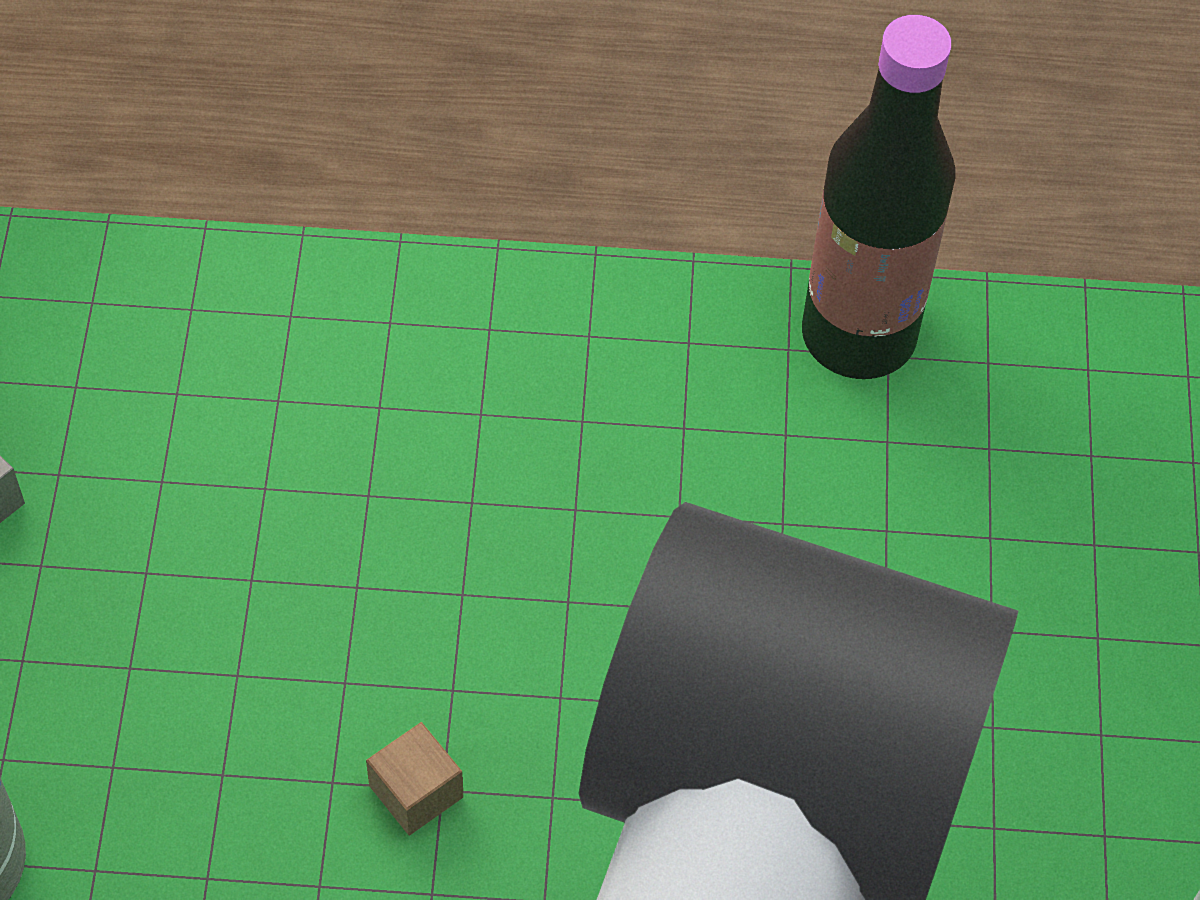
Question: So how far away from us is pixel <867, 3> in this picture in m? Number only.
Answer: 2.68

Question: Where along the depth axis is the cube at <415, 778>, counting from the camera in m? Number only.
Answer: 1.20

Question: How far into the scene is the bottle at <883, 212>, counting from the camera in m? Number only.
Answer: 1.23

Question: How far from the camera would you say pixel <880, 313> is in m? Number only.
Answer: 1.30

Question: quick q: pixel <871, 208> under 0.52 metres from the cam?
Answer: no

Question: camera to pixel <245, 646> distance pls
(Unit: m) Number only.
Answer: 1.26

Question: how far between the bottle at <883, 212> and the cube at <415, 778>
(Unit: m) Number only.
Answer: 0.34

